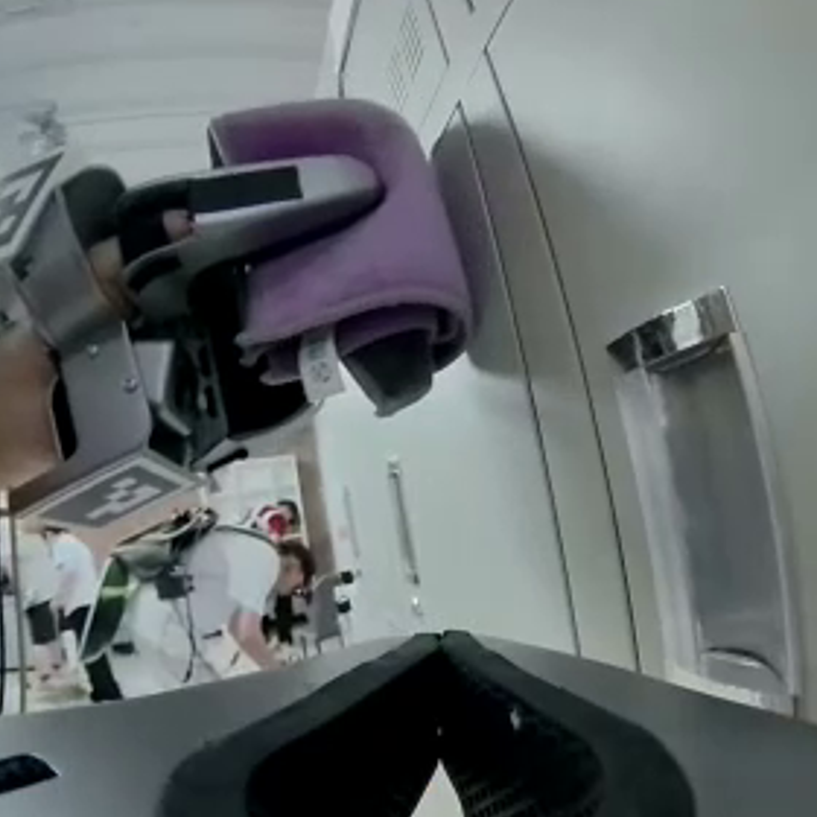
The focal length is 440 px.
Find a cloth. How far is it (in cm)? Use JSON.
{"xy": [383, 278], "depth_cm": 16.0}
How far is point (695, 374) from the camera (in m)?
0.10
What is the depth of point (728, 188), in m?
0.08
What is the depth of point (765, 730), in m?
0.06
